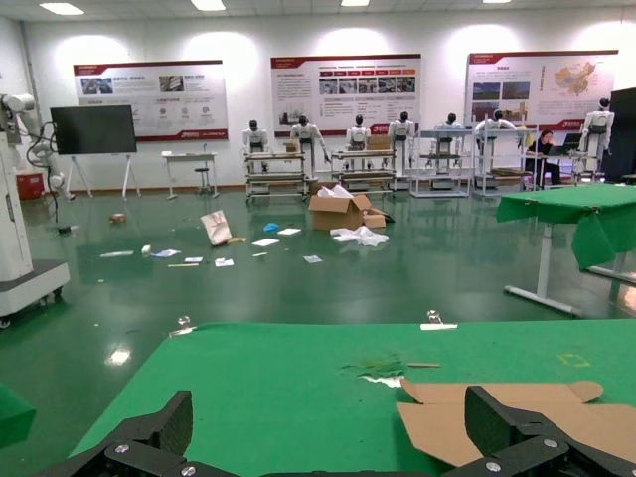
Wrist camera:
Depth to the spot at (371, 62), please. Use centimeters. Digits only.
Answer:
572.7
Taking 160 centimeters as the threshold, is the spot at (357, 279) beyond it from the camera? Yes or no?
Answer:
Yes
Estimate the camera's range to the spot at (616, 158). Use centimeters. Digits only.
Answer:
512.8
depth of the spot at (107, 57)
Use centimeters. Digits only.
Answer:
562.9
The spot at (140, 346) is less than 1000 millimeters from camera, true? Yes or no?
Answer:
No
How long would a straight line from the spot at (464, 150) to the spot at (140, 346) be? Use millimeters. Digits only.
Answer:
5183
